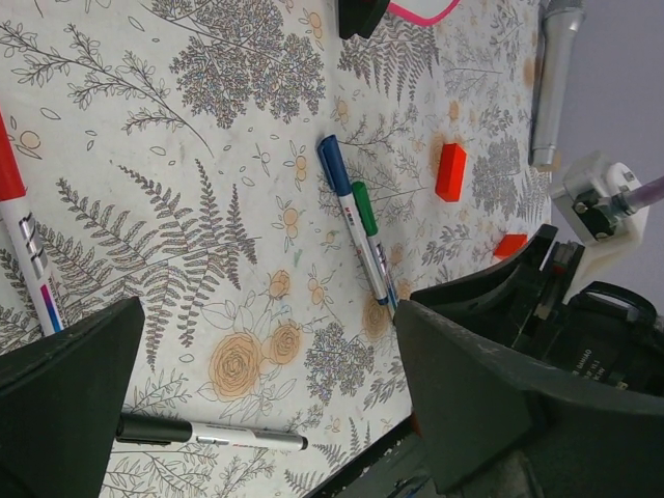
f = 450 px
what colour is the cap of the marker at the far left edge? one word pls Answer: red
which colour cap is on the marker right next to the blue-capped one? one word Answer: green
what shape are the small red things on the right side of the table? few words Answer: rectangular blocks
Left or right of the claw is the black marker near (216, 434)? Answer: left
Looking down from my wrist, is the red marker near (2, 182) off to my left? Answer: yes
What distance along the pointing axis separates the jaws from the red marker near (2, 182) (cm)? Answer: That'd be 4.6 cm.
